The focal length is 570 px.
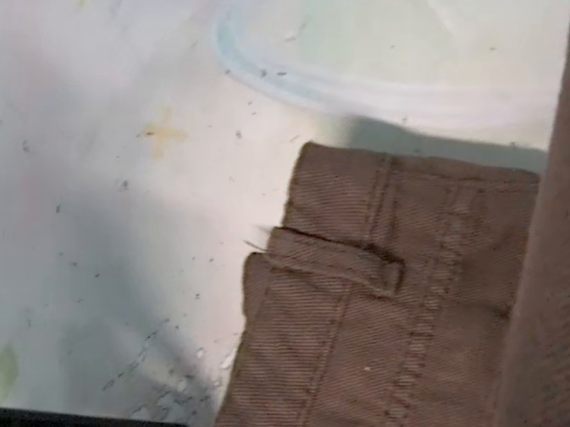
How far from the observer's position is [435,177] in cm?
22.6

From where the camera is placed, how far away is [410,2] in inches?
10.78

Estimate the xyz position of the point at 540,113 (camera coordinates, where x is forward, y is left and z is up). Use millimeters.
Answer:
(233, -106, 42)

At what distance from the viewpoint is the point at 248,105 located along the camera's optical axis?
0.990 ft

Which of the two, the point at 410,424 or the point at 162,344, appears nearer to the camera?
the point at 410,424

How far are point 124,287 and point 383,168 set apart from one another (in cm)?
14.2

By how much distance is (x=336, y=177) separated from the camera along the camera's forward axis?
0.783 feet

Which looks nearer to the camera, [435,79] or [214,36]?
[435,79]

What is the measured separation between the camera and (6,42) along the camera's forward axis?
376 millimetres

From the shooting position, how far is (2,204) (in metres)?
0.354

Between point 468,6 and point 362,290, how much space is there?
0.430 feet

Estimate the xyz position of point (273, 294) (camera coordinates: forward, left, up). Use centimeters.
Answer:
(24.2, 0.3, -3.1)

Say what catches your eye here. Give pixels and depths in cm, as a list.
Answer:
- waistband (363, 406): 21.2 cm

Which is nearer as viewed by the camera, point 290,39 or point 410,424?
point 410,424

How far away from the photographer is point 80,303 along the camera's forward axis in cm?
32.1

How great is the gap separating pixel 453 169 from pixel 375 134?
0.167ft

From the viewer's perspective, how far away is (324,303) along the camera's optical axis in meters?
0.230

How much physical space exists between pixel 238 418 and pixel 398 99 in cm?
14.4
